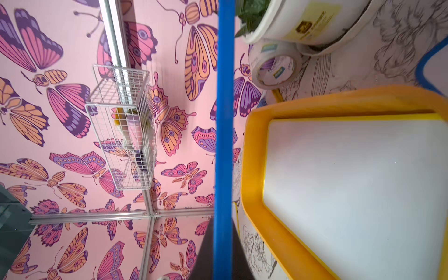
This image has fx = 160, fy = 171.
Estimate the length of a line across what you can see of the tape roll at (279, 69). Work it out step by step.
Physical span ~ 10.6 cm
Edges: (249, 62), (300, 68)
Span in pixels = sqrt((300 - 249)**2 + (68 - 62)**2) = 51 px
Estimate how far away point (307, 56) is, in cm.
31.9
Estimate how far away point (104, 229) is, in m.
0.826
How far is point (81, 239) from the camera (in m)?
0.778
